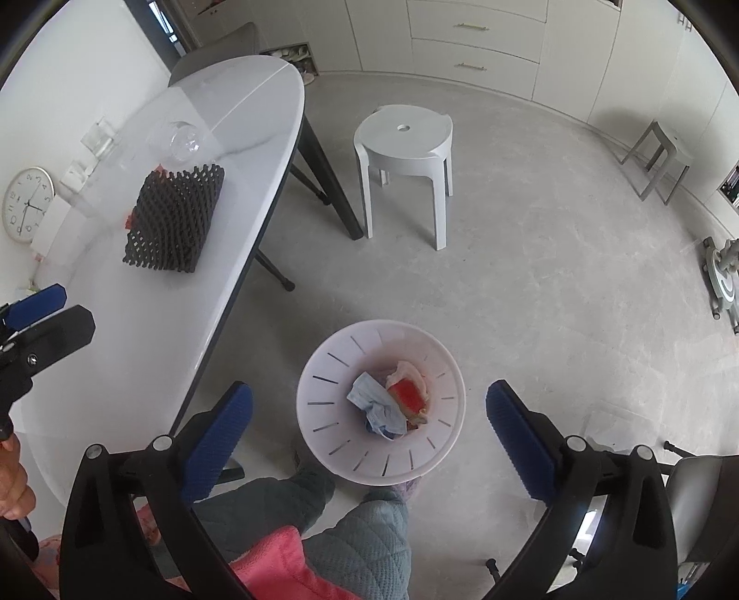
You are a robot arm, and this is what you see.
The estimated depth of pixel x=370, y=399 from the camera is 583 millimeters.
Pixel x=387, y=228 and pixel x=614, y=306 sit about 999 millimeters from each other.
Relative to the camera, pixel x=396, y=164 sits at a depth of 696 millimeters.
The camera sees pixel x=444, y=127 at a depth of 683 millimeters.
